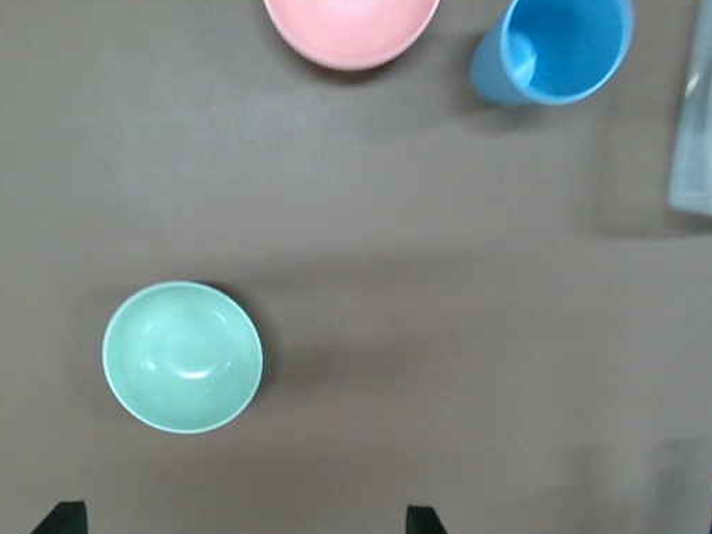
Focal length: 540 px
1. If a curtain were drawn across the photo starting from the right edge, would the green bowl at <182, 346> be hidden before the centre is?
no
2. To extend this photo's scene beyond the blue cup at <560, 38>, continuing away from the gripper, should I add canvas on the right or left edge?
right
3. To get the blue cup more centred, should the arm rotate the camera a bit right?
yes
